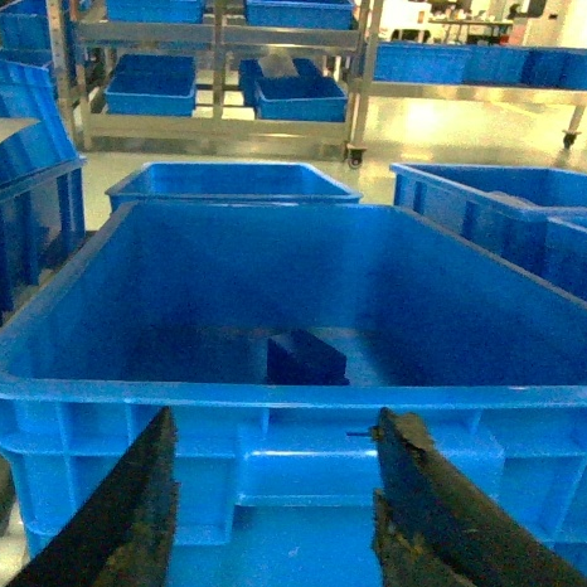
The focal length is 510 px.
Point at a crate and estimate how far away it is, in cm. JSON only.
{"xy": [161, 182], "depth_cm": 101.0}
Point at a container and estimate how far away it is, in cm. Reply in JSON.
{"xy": [54, 368], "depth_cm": 27.3}
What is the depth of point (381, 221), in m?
0.586
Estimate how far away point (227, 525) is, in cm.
21.5
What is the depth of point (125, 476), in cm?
7.8
